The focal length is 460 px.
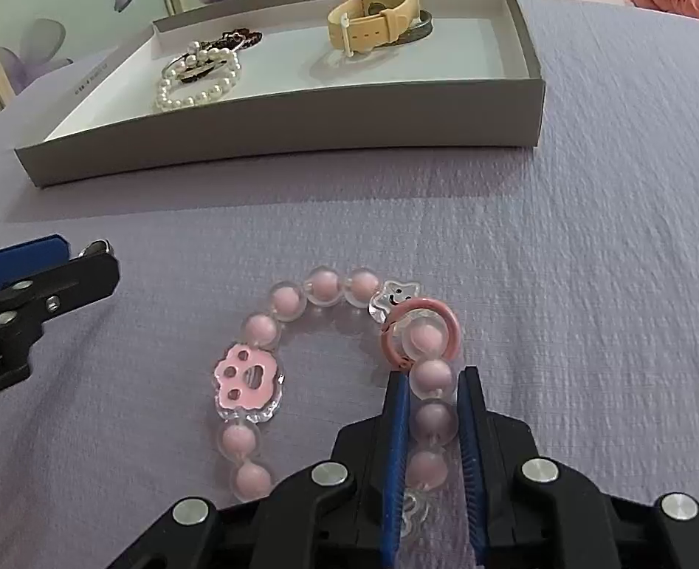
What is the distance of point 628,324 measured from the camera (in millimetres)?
126

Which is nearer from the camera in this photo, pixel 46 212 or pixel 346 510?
pixel 346 510

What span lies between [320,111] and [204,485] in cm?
15.3

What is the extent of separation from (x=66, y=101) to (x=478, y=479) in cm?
36.9

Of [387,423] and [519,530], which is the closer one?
[519,530]

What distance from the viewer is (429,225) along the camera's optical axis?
17.0 cm

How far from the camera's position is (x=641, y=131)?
0.185m

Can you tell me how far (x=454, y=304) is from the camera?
146mm

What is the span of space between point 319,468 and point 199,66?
327 mm

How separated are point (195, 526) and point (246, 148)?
7.25 inches

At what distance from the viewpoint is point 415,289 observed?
0.147 meters

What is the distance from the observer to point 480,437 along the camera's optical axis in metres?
0.084

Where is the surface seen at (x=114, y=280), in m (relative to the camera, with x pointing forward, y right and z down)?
(0.168, -0.096, -0.001)

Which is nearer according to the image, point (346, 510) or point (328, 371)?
point (346, 510)

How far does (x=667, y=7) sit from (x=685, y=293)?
1.231 meters

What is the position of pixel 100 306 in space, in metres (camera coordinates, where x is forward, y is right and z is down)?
(0.180, -0.111, 0.010)

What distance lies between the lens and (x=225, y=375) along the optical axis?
0.136m

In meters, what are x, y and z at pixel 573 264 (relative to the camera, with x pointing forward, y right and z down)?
(0.145, 0.078, -0.007)

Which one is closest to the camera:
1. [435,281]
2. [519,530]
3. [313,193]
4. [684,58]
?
[519,530]

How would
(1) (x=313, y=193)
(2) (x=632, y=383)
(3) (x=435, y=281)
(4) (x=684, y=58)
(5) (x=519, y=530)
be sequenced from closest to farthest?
(5) (x=519, y=530)
(2) (x=632, y=383)
(3) (x=435, y=281)
(1) (x=313, y=193)
(4) (x=684, y=58)

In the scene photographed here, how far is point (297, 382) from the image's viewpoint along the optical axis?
0.459 ft

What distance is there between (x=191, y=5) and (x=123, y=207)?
159.5 centimetres

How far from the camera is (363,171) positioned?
19.8 centimetres
